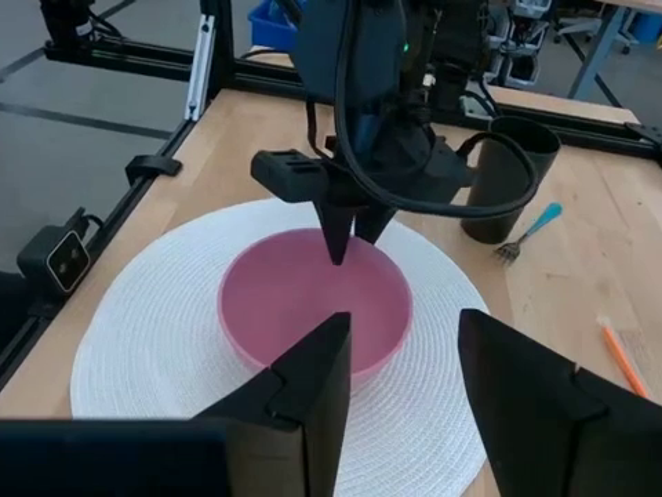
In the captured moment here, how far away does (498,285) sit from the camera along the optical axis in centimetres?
46.9

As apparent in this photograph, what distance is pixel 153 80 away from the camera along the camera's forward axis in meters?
2.431

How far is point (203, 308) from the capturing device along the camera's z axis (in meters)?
0.415

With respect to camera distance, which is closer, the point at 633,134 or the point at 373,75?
the point at 373,75

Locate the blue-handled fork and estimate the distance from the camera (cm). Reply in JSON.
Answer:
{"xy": [528, 231], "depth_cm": 53.3}

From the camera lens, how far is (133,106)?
7.351ft

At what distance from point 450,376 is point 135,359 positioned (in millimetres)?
264

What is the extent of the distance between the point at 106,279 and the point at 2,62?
8.948 feet

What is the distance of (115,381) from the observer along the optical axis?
35.8 cm

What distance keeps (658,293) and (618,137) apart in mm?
342

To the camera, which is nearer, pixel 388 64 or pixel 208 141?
pixel 388 64

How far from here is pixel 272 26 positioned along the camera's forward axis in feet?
6.991

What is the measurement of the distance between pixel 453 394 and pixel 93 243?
37.7 centimetres

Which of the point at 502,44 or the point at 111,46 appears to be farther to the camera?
the point at 502,44

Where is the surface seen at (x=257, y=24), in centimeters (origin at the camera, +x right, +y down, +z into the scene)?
(-35.1, -107.7, 215.9)

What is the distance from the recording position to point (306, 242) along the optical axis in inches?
15.62

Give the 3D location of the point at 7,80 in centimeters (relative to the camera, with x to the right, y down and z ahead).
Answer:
(-162.5, -84.5, 233.3)

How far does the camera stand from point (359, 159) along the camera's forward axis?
12.25 inches
